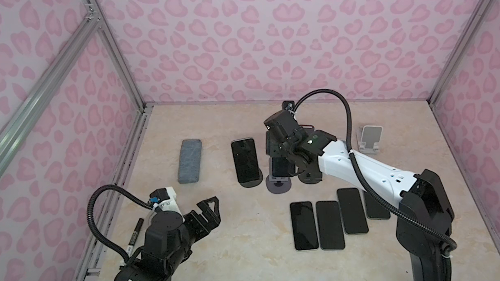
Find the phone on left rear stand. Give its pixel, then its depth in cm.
(244, 151), 91.0 cm
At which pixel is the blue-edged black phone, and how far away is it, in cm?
(332, 236), 87.5 cm
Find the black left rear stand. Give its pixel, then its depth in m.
(248, 177), 0.943 m
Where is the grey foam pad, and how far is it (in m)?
(189, 160), 1.020 m
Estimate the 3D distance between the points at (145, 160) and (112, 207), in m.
0.178
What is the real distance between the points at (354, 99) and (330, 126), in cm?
19.7
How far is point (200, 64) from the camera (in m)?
1.123
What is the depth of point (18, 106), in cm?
67.5
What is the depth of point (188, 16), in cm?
98.0
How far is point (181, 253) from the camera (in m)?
0.618
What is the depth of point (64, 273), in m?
0.828
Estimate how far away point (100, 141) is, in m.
1.000
